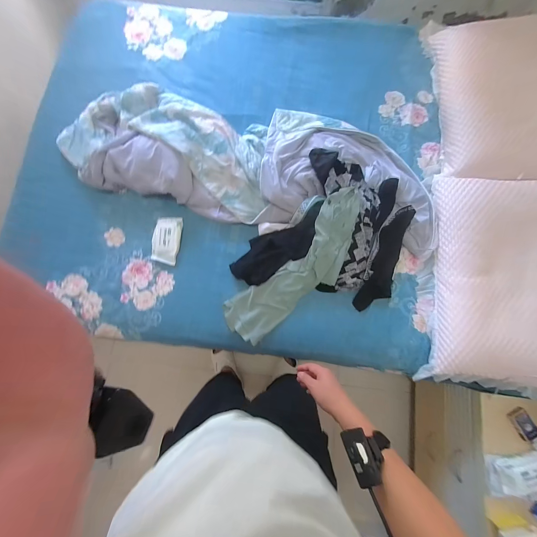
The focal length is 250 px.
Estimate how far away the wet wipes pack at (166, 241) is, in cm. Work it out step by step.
Endpoints: (169, 217), (162, 263)
Physical size ≈ 16.6 cm
Apparent size = √((169 - 162)² + (263 - 217)²) = 47 px
Depth = focal length × physical size / apparent size = 250 × 16.6 / 47 = 88.3 cm
